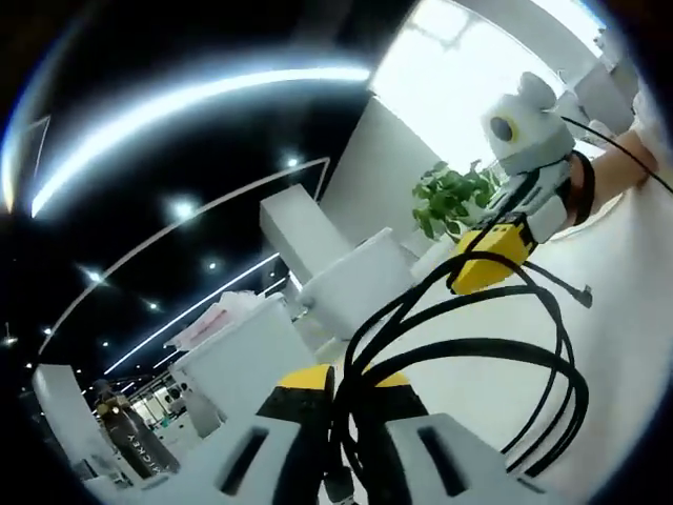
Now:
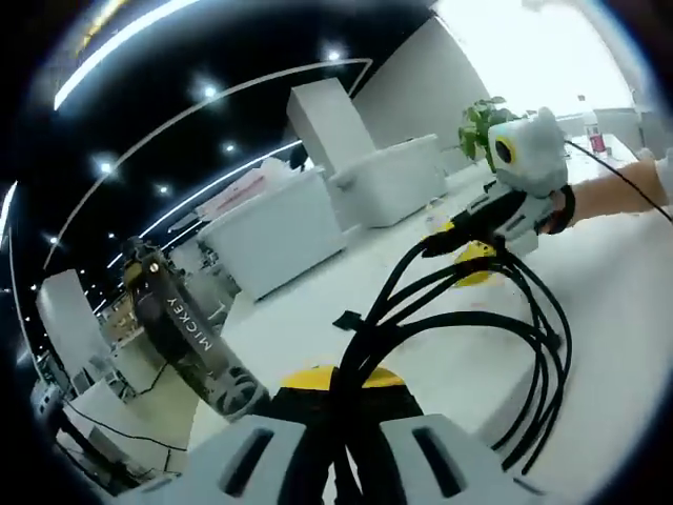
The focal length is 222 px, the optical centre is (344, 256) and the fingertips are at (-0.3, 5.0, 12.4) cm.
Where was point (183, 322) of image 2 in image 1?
[140, 454]
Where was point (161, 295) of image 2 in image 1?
[123, 431]
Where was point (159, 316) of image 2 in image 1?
[124, 445]
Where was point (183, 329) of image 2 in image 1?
[141, 459]
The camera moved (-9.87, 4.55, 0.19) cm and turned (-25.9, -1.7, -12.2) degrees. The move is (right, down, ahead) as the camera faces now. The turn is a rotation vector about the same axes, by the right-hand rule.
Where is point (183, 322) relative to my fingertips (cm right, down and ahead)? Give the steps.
In image 1: (140, 454)
Lens distortion: too large to triangulate
Depth by eye ≈ 14.4 cm
Right of the camera ≈ -13.4 cm
Down from the camera ≈ 5.5 cm
From the fingertips = (right, down, depth) - fingertips = (-13.4, 5.5, 14.4) - (-0.3, 5.0, 12.4) = (-13.1, 0.5, 2.0) cm
Would closing now pinch that exact spot? no
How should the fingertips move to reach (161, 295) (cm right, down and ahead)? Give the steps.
In image 1: (123, 431)
Lens distortion: too large to triangulate
Depth by eye ≈ 14.3 cm
Right of the camera ≈ -16.0 cm
Down from the camera ≈ 3.4 cm
From the fingertips = (right, down, depth) - fingertips = (-16.0, 3.4, 14.3) - (-0.3, 5.0, 12.4) = (-15.7, -1.6, 1.9) cm
Would closing now pinch that exact spot? no
